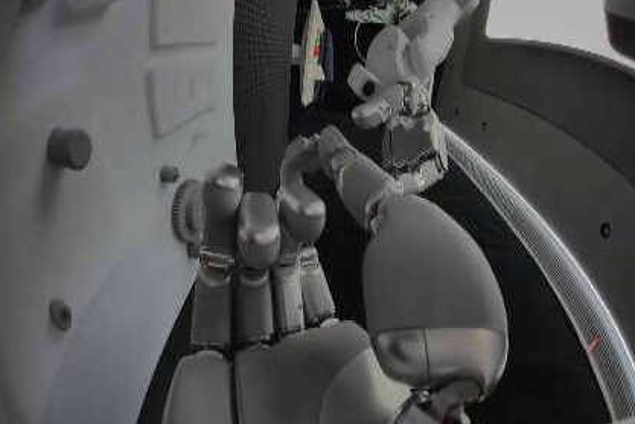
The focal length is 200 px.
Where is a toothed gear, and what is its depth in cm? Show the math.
Pixel: (188, 199)
Edges: (187, 180), (187, 243)
Size in the image = 243 − 180 = 63 px
Real size ≈ 5.8 cm
Distance from the camera = focal length × real size ÷ size in the image = 200 × 5.8 ÷ 63 = 18.4 cm
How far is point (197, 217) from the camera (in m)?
0.198
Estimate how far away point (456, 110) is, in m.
2.385
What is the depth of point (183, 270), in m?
0.206
